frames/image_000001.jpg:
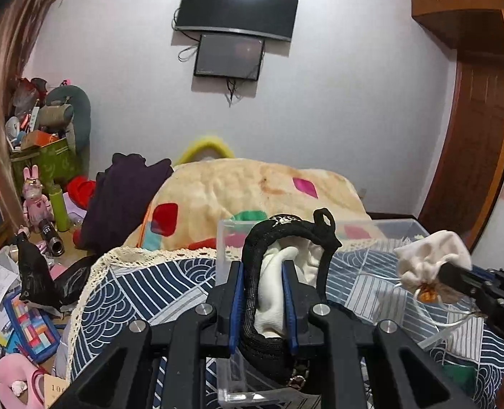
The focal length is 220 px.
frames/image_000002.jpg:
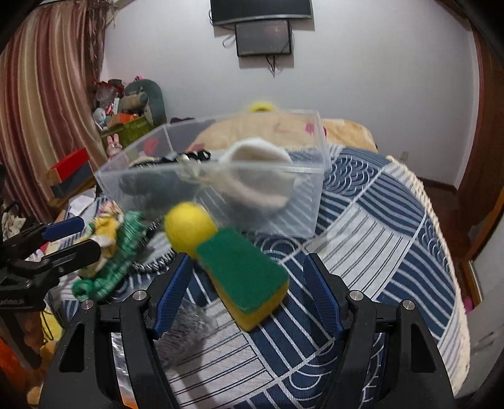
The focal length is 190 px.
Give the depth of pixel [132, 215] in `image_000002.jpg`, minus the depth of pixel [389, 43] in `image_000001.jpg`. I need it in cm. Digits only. -99.0
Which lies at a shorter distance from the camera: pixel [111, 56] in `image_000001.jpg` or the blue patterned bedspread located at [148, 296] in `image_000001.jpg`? blue patterned bedspread located at [148, 296] in `image_000001.jpg`
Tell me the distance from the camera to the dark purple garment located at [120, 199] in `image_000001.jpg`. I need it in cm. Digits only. 54.5
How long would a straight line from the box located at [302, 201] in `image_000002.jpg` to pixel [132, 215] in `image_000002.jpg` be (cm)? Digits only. 16.1
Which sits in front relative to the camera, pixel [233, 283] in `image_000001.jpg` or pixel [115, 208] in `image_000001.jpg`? pixel [233, 283] in `image_000001.jpg`
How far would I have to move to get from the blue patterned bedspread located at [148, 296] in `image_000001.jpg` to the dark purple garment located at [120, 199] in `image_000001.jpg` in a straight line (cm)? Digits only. 43.9
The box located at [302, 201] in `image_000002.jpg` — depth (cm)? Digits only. 13.8
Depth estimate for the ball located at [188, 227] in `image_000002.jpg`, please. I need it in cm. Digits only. 13.7
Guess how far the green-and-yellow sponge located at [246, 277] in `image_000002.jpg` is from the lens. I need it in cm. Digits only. 10.9
